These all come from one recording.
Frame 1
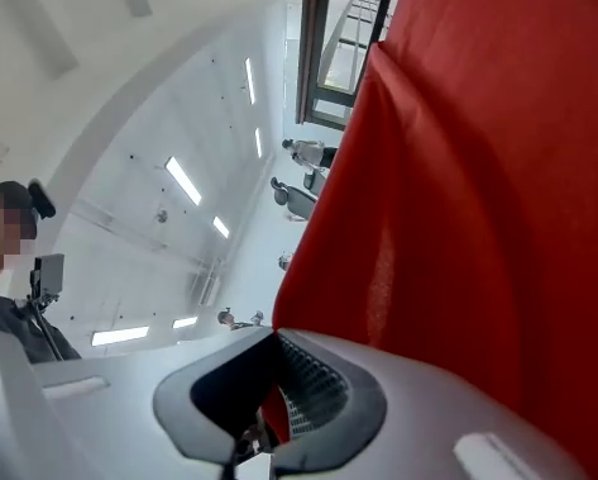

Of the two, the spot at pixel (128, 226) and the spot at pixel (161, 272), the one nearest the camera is the spot at pixel (128, 226).
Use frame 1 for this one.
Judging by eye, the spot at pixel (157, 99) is 2.31 metres from the camera.
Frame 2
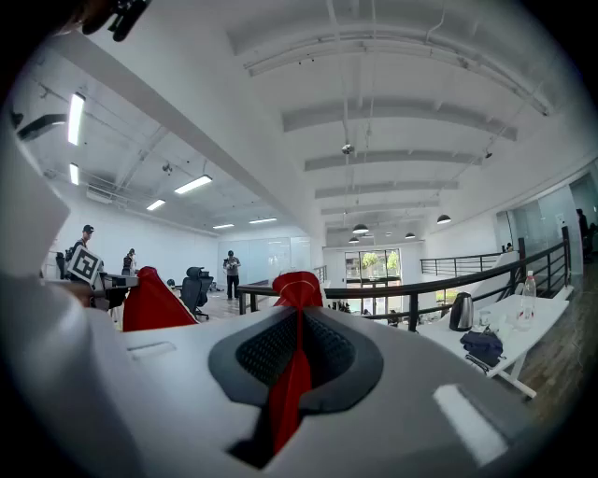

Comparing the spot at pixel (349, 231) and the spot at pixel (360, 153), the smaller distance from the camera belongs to the spot at pixel (360, 153).
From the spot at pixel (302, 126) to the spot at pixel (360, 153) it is 1.77 metres.
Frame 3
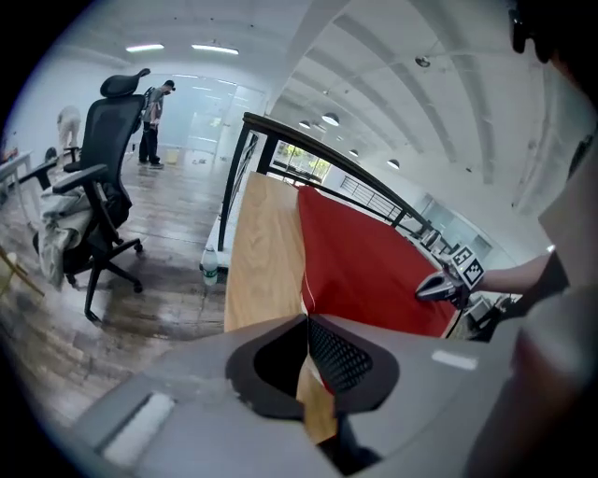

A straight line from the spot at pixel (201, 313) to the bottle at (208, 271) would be 0.26 metres long.
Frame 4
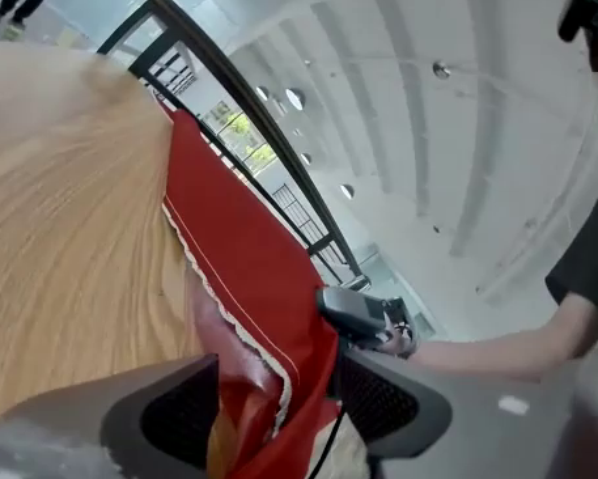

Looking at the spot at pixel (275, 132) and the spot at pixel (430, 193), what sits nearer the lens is the spot at pixel (275, 132).
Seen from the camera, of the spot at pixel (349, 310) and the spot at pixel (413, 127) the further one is the spot at pixel (413, 127).
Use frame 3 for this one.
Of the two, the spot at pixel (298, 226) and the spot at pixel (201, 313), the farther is the spot at pixel (201, 313).
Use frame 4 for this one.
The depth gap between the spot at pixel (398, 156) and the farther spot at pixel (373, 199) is 1.91 metres.
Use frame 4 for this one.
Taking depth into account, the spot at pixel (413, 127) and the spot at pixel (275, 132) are 3.91 metres apart.
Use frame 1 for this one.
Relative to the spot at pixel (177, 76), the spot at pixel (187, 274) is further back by 2.35 metres.
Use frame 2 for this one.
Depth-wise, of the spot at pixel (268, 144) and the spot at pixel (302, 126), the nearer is the spot at pixel (268, 144).
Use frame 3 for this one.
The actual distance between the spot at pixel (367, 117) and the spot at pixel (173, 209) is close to 6.59 metres.
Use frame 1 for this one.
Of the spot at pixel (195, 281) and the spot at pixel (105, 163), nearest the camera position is the spot at pixel (105, 163).
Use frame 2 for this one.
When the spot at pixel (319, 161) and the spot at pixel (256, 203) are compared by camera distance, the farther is the spot at pixel (256, 203).
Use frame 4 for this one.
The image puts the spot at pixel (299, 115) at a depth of 6.53 metres.
